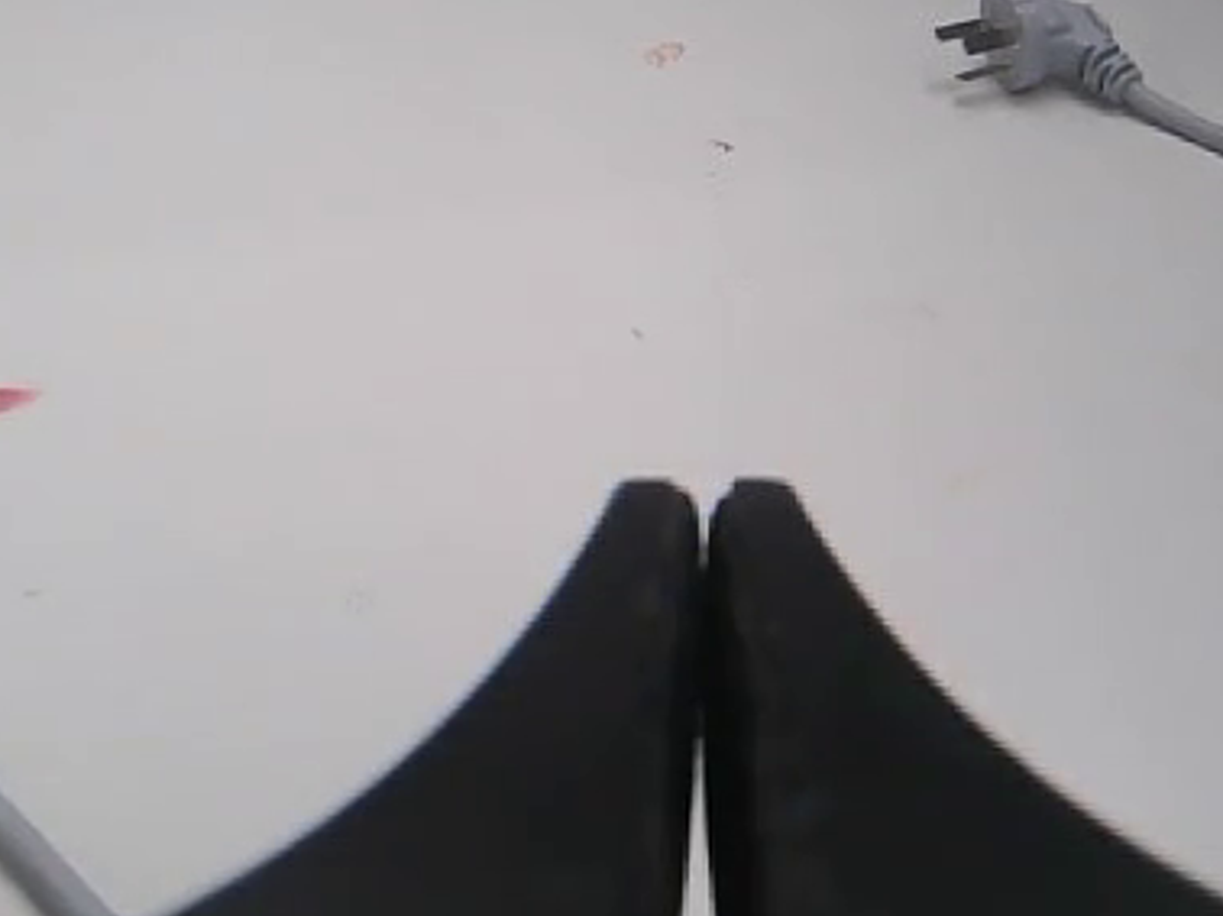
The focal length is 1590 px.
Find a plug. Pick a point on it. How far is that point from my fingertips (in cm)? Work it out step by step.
Where the fingertips would meet: at (700, 679), depth ≈ 12.0 cm
Plug: at (1040, 37), depth ≈ 51.4 cm
Ahead = object depth − fingertip depth = 51.4 − 12.0 = 39.4 cm
Right of the fingertips ≈ 11.5 cm
Down from the fingertips ≈ -9.6 cm
Total distance = √(ahead² + right² + down²) = √(39.4² + 11.5² + (-9.6)²) = 42.2 cm
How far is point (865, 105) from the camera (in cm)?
52.7
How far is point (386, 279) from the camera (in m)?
0.46
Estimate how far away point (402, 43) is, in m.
0.59
